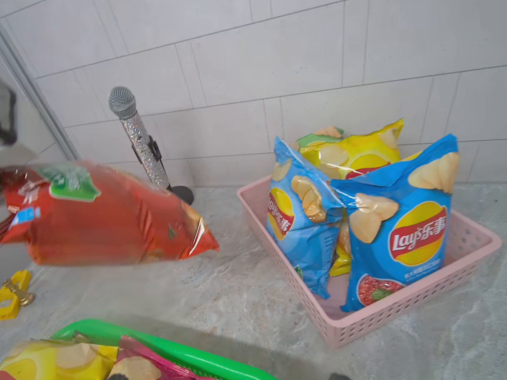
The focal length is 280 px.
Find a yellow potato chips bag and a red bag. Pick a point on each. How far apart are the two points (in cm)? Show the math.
Yellow potato chips bag: at (49, 375), depth ≈ 28.9 cm
Red bag: at (88, 216), depth ≈ 19.1 cm
Difference across the image ≈ 17.4 cm
Depth difference = 28.9 - 19.1 = 9.8 cm
Total distance = √(difference across the image² + depth difference²) = √(17.4² + 9.8²) = 20.0 cm
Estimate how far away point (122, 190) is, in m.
0.21
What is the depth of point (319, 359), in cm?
38.9
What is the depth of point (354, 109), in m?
0.56
